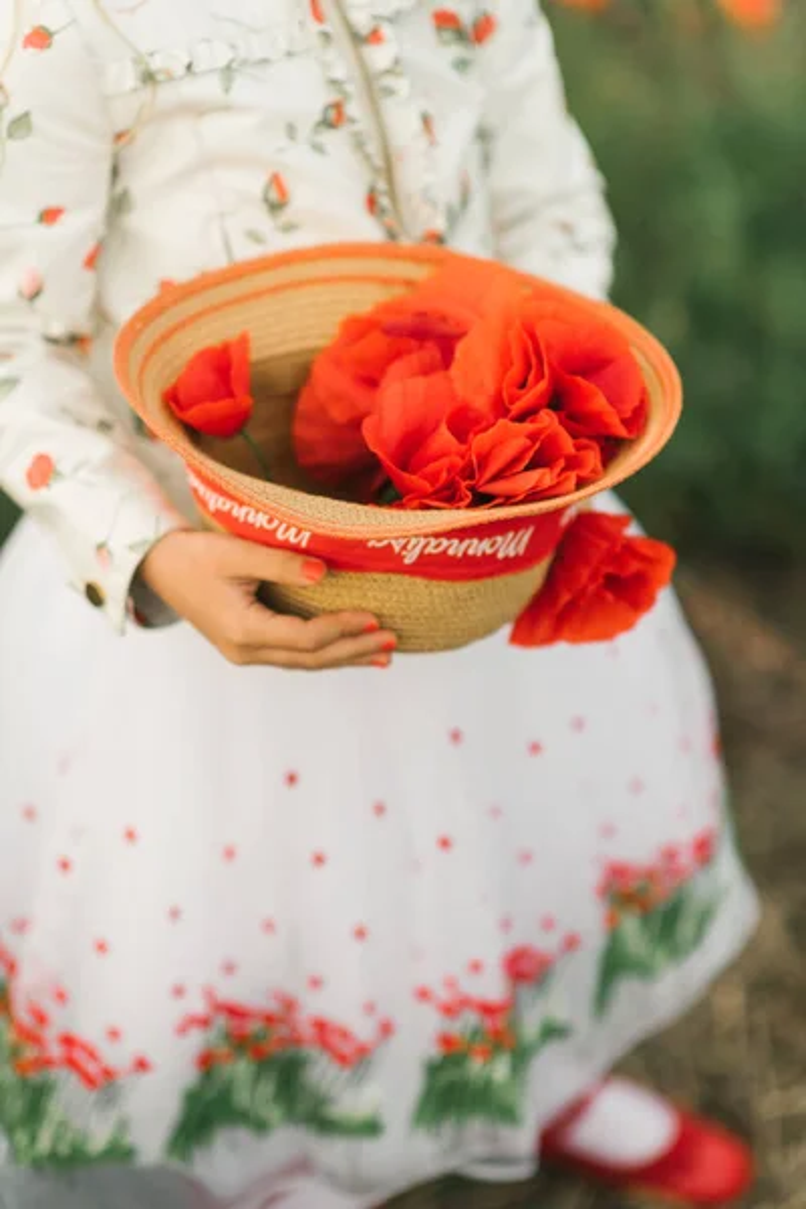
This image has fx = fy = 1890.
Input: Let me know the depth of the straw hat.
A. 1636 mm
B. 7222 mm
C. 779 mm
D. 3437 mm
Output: C
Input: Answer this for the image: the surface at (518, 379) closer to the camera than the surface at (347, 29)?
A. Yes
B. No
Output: A
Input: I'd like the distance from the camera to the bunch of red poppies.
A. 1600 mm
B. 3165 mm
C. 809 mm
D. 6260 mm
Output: C
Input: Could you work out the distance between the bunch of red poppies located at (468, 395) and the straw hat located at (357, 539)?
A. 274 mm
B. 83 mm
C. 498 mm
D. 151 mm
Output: B
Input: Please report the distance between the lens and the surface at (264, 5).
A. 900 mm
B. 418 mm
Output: A
